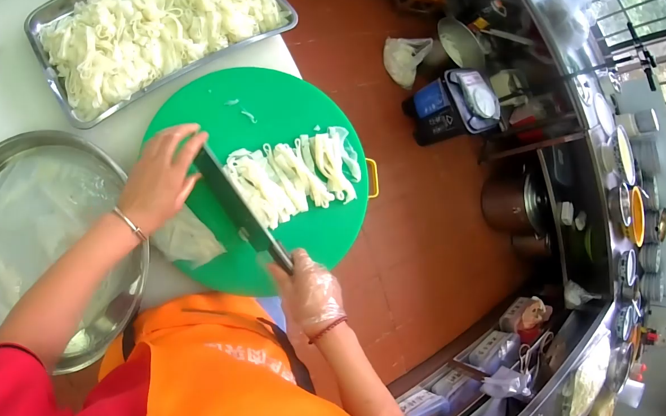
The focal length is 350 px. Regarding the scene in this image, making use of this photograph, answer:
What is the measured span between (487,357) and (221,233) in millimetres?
1547

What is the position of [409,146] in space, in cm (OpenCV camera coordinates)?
(38.8, -31.2, 168.9)

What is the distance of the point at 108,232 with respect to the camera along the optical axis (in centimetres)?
35.1

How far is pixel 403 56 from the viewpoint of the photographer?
1698 millimetres

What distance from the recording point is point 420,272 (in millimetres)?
1692

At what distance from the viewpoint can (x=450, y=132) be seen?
157.0cm

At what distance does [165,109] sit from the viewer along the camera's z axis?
0.531m

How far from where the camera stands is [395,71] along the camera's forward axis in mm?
1734

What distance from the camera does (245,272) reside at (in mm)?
549

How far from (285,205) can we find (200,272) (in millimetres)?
181

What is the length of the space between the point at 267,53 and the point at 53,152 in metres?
0.455

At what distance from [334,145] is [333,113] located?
66 millimetres

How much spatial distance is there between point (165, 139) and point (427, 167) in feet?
4.959

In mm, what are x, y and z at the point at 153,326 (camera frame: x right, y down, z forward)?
(-233, 153, 390)

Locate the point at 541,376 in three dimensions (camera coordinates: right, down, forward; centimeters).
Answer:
(107.8, 74.0, 133.1)

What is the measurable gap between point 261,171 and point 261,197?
0.046 meters

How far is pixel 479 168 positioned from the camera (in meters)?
1.824

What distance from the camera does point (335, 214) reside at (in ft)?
2.068
